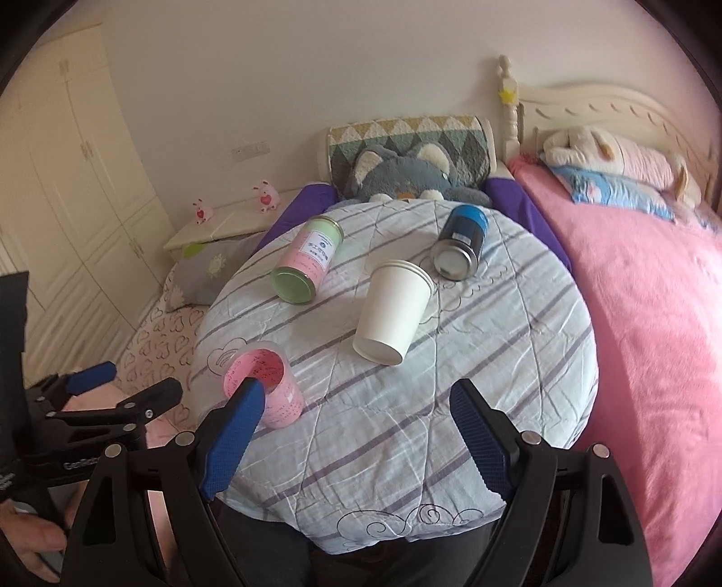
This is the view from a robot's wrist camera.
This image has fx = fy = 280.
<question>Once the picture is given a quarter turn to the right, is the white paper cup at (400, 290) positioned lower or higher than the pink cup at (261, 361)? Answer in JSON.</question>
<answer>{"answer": "lower"}</answer>
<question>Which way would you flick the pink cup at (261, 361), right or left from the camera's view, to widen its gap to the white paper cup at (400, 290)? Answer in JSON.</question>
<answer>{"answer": "left"}</answer>
